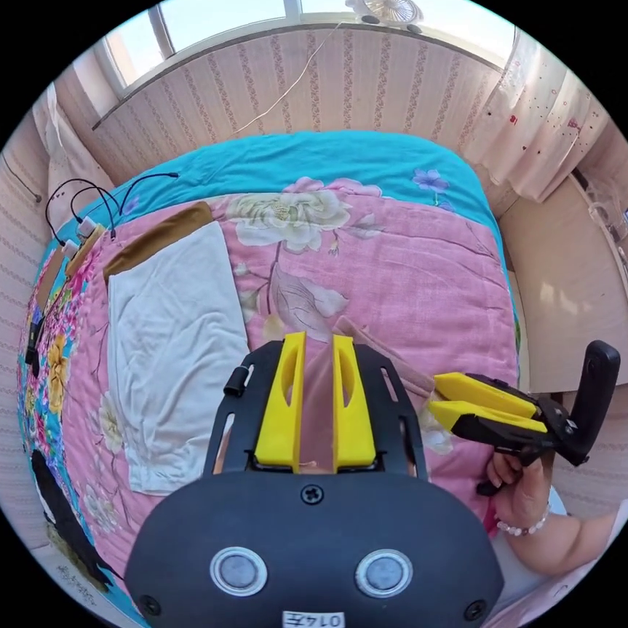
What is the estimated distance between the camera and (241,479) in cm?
4.4

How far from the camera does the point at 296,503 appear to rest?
0.127ft

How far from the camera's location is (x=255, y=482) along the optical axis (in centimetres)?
4.4

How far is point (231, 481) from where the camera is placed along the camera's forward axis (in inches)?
1.70
